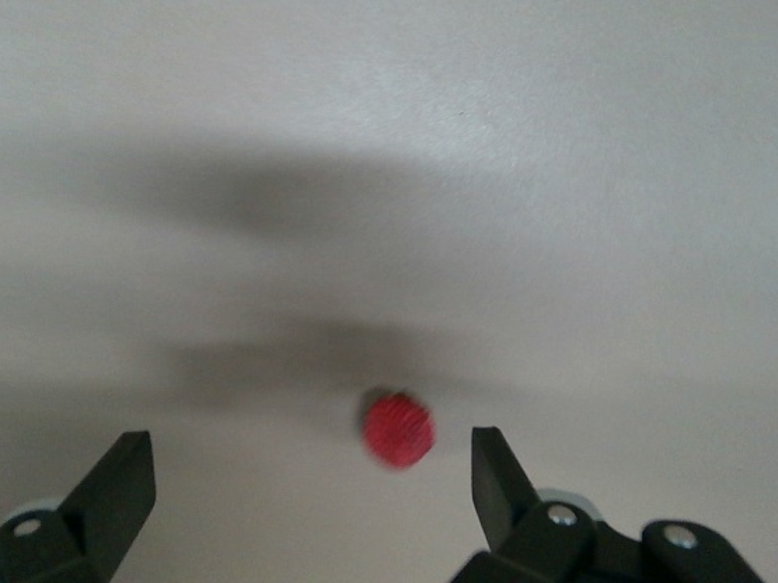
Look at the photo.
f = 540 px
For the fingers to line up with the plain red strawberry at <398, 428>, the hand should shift 3.3 cm right.
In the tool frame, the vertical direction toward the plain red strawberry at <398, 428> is down.
